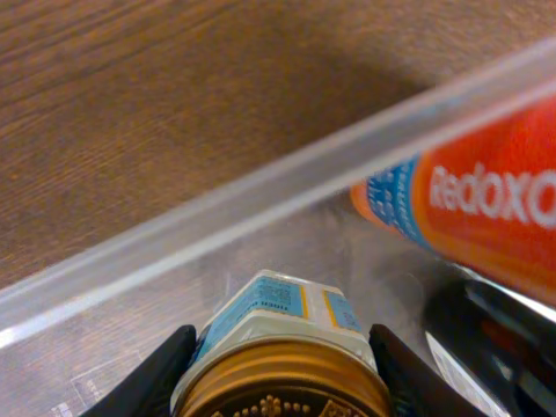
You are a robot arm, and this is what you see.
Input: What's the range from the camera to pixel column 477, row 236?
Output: 67 millimetres.
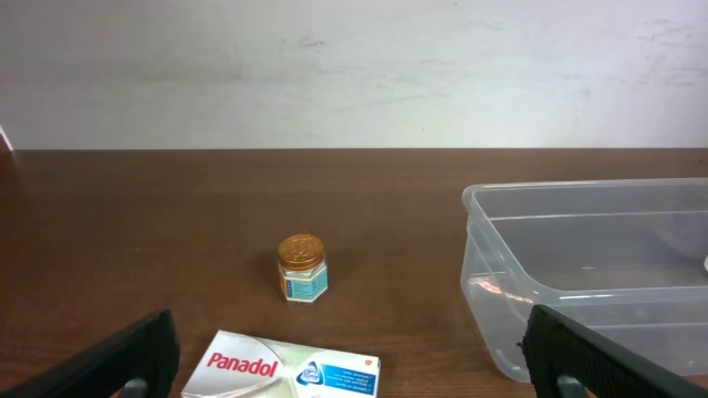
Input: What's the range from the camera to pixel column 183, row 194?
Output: 489 millimetres.
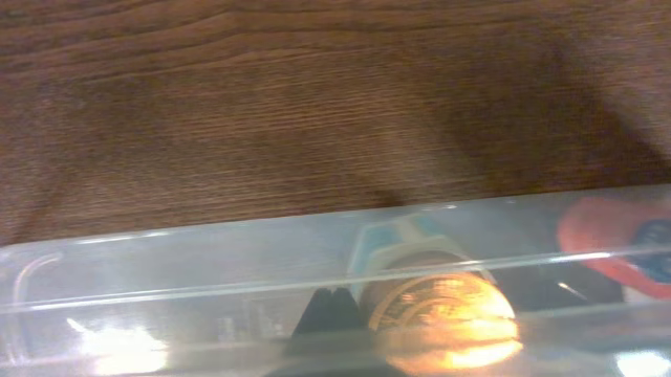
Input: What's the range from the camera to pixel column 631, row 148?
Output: 134 millimetres.
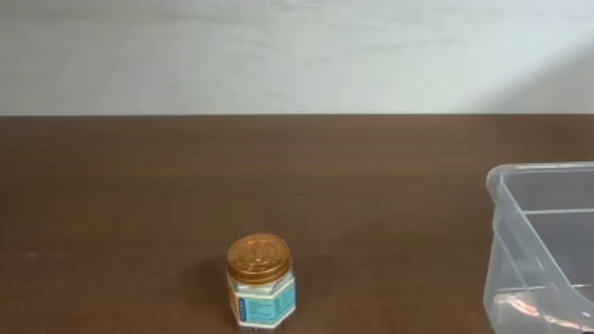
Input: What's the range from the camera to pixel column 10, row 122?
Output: 634 millimetres.
